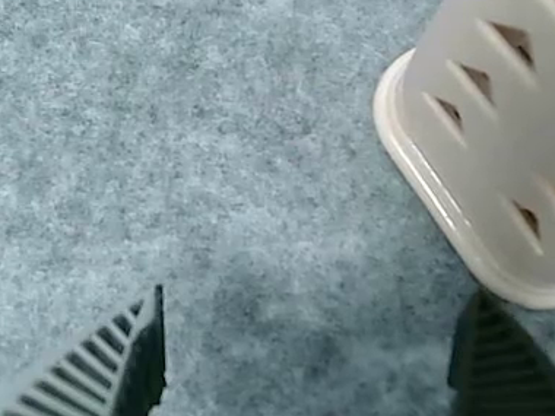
Q: I'd like the distance from the camera to the spot at pixel <456, 35>.
A: Close to 4.3 inches.
Q: If I'm looking through this camera, how far away is the spot at pixel <24, 8>?
A: Close to 5.9 inches.
Q: What distance separates the spot at pixel <38, 333> from the camera?
A: The depth is 5.4 inches.
Q: How far back from the lens is the spot at pixel <379, 178>?
A: About 5.8 inches.
Q: From the camera, how far is the spot at pixel <365, 349>?
A: It's 5.6 inches away.
